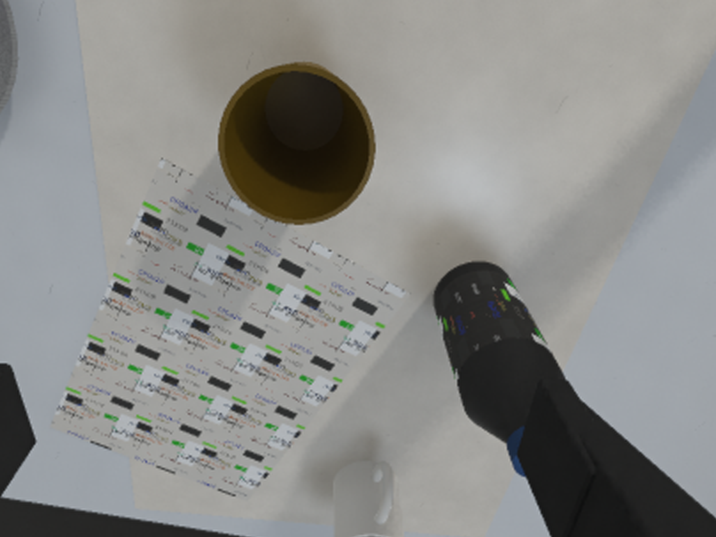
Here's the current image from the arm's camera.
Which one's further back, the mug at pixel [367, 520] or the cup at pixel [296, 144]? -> the mug
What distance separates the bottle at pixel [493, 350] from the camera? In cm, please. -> 33.1 centimeters
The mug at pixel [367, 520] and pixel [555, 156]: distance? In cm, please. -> 33.0 centimeters
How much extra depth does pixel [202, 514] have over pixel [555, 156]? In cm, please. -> 16.1 centimeters
